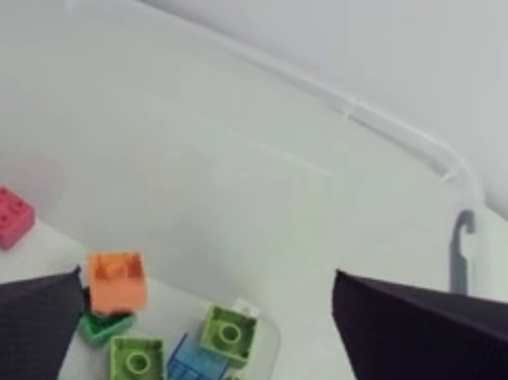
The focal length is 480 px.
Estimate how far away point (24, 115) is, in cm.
26.6
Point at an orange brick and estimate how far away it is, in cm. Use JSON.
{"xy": [116, 278], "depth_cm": 26.4}
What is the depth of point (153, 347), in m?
0.266
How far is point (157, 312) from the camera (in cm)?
30.3
